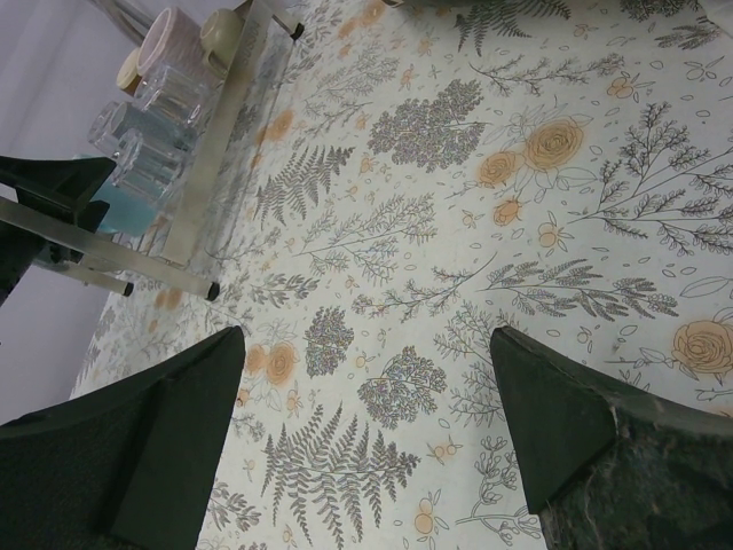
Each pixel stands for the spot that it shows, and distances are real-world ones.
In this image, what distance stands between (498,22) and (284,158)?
27.2cm

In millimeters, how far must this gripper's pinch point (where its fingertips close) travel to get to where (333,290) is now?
252

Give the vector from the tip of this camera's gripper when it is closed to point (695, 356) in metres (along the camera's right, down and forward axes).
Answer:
(0.159, 0.019, 0.067)

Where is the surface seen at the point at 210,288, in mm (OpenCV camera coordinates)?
(-189, 9, 527)

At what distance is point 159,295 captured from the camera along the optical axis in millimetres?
627

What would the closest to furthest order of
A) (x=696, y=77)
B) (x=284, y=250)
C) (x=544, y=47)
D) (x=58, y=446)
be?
(x=58, y=446) < (x=696, y=77) < (x=544, y=47) < (x=284, y=250)

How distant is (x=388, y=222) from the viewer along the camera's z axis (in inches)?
15.09

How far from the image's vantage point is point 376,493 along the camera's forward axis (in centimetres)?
30.3

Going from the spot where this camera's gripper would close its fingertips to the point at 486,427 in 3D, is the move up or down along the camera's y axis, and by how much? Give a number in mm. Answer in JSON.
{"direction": "down", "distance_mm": 71}

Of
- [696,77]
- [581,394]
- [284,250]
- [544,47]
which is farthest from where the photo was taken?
[284,250]

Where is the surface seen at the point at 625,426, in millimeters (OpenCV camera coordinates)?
(42, 24, 72)

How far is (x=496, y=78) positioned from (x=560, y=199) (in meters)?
0.134

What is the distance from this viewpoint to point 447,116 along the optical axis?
0.382 m

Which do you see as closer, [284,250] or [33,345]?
[284,250]

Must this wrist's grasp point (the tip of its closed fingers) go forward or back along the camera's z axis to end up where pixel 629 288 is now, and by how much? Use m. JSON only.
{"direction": "forward", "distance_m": 0.096}

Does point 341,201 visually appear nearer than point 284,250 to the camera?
Yes

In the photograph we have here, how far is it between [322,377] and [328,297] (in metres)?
0.071

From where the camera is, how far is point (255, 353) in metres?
0.440

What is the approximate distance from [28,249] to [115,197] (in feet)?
0.512

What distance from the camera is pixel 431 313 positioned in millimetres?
324

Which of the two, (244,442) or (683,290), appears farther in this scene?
(244,442)

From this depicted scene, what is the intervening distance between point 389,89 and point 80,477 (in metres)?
0.443

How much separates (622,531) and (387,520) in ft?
0.810

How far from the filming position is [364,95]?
0.471m

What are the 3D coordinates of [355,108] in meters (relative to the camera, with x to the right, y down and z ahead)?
(-0.016, -0.182, 0.474)

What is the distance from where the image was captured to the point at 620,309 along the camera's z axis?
0.803 ft

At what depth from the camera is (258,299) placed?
1.536ft
